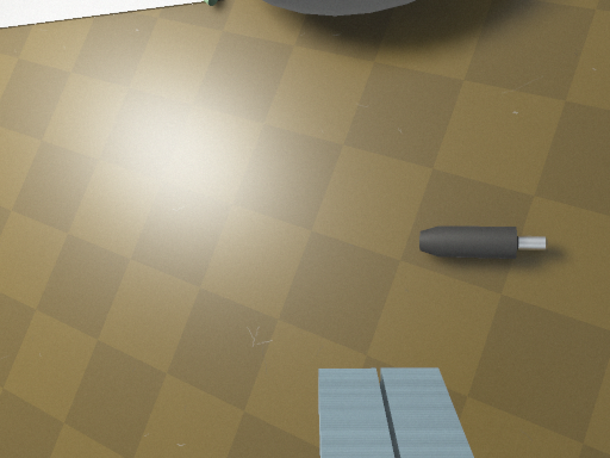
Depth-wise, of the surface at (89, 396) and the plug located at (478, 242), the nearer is the plug located at (478, 242).
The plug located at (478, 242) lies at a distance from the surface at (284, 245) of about 0.083 metres.
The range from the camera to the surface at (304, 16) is 0.259 metres.
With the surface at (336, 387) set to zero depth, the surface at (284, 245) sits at 0.141 metres.
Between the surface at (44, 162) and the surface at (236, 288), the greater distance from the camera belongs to the surface at (44, 162).
